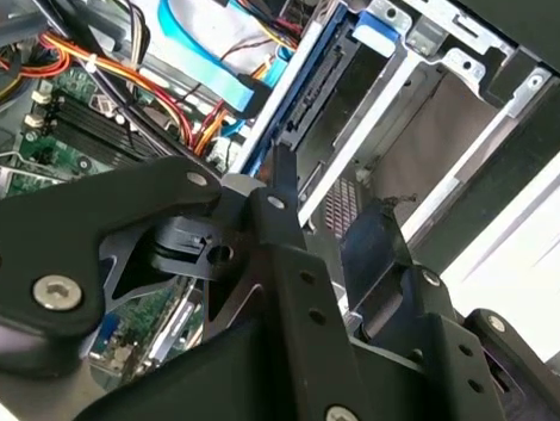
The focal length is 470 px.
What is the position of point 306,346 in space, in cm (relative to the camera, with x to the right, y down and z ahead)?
(0.4, 2.1, 7.2)

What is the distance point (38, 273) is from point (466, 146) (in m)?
0.171

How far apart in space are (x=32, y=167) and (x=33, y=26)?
118 millimetres

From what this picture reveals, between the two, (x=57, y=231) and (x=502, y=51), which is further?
(x=502, y=51)

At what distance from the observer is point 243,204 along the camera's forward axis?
11.6 cm

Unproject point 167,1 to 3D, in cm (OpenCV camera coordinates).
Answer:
(-4.1, -7.6, 17.4)

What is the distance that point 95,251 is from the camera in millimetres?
77

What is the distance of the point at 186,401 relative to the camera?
0.063m

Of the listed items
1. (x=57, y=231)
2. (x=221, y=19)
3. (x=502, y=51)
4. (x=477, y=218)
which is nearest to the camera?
(x=57, y=231)

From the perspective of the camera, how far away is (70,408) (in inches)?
2.50

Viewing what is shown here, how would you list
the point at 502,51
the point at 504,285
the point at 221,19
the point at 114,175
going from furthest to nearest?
the point at 504,285
the point at 221,19
the point at 502,51
the point at 114,175

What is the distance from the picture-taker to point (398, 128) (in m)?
0.354

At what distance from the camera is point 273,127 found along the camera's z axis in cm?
21.4

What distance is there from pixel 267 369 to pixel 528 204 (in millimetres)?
372

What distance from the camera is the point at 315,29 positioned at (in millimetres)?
192

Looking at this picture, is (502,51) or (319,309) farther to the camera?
(502,51)

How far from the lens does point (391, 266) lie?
0.125 m

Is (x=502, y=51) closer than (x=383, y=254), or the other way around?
(x=383, y=254)

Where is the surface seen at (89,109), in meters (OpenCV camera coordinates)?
(-0.139, -0.074, 0.349)

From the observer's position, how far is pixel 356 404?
6.7 centimetres

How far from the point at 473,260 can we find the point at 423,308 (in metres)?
0.336

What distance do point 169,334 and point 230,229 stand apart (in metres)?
0.283
